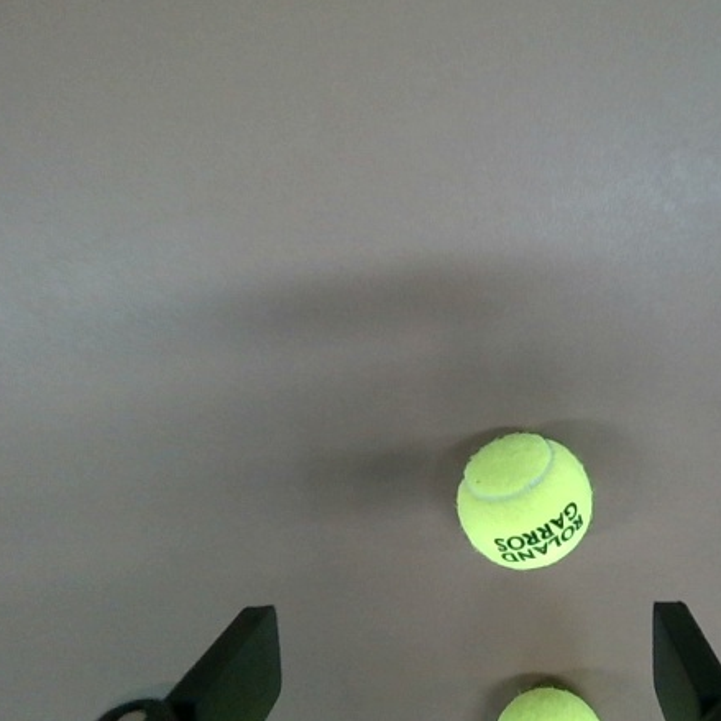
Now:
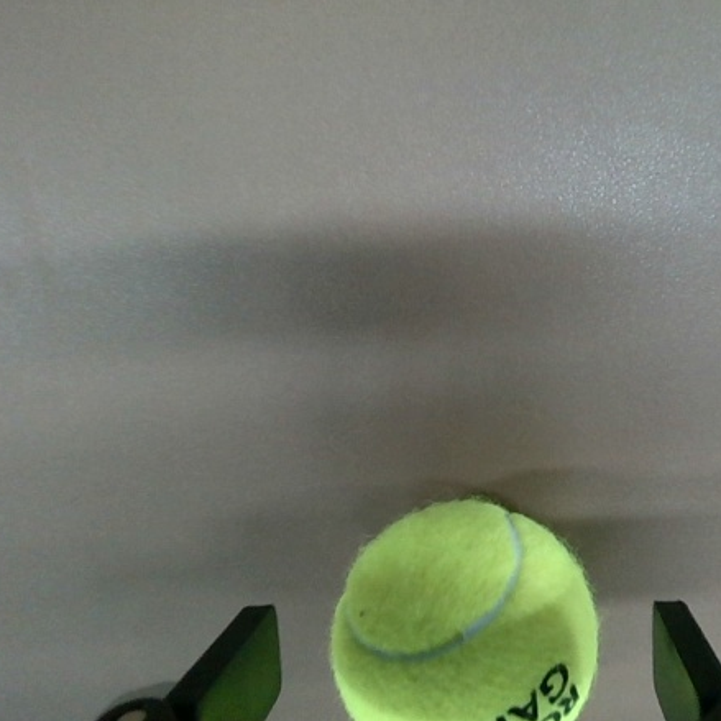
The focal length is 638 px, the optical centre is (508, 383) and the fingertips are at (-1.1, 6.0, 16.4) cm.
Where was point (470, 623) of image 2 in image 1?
[531, 482]
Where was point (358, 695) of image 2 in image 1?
[478, 519]
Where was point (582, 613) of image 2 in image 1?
[583, 483]
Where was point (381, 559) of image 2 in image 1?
[484, 458]
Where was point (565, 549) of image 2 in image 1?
[574, 455]
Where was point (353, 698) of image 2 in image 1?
[475, 522]
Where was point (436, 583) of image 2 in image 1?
[513, 466]
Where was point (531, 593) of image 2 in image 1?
[558, 471]
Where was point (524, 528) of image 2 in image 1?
[553, 444]
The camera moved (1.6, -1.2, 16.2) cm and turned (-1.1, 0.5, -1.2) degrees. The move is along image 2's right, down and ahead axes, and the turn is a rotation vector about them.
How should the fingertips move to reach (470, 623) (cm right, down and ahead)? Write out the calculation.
Match in image 1: (531, 482)
Lens distortion: small
Corrected for the turn = (531, 482) rotated by (1.1, -0.5, 1.2) degrees = (523, 470)
Parallax in y = 470 - 623 = -153 px
Pixels from centre = 470 - 383 = 87 px
Depth = (focal length * move down - pixels from centre * move ahead) / parallax = (638 * (-1.2) - 87 * 16.2) / (-153) = (-765.6 - 1409.4) / (-153) = -2175 / (-153) = 14.2 cm
Right of the camera = (x - centre x) * depth / focal length = (470 - 508) * 14.2 / 638 = -0.8 cm
Down from the camera = (y - centre y) * depth / focal length = (623 - 383) * 14.2 / 638 = 5.3 cm
Offset = (right, down, depth) - fingertips = (-0.8, 5.3, 14.2) - (-1.1, 6.0, 16.4) = (0.3, -0.7, -2.2) cm
Is that point where the fingertips would close? yes
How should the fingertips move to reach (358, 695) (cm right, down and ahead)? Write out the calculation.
Match in image 1: (478, 519)
Lens distortion: small
Corrected for the turn = (478, 519) rotated by (1.1, -0.5, 1.2) degrees = (470, 506)
Parallax in y = 506 - 695 = -189 px
Pixels from centre = 506 - 383 = 123 px
Depth = (focal length * move down - pixels from centre * move ahead) / parallax = (638 * (-1.2) - 123 * 16.2) / (-189) = (-765.6 - 1992.6) / (-189) = -2758.2 / (-189) = 14.6 cm
Right of the camera = (x - centre x) * depth / focal length = (358 - 508) * 14.6 / 638 = -3.4 cm
Down from the camera = (y - centre y) * depth / focal length = (695 - 383) * 14.6 / 638 = 7.1 cm
Offset = (right, down, depth) - fingertips = (-3.4, 7.1, 14.6) - (-1.1, 6.0, 16.4) = (-2.3, 1.1, -1.8) cm
Is that point where the fingertips would close? maybe
